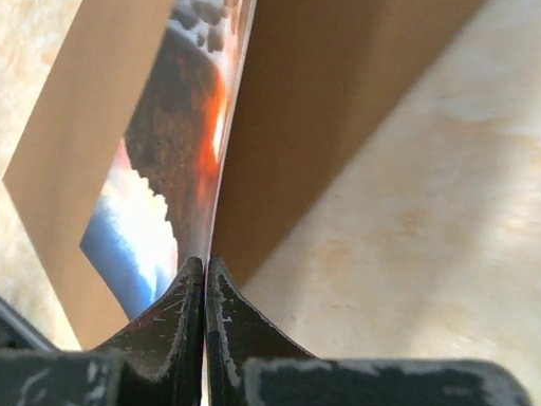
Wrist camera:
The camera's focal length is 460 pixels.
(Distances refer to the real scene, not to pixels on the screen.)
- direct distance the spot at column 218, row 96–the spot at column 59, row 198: 9.4 inches
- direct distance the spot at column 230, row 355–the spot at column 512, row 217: 7.1 inches
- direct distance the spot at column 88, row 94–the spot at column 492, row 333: 13.9 inches
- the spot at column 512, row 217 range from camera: 8.4 inches
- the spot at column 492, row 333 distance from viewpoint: 8.5 inches
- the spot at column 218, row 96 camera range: 10.1 inches
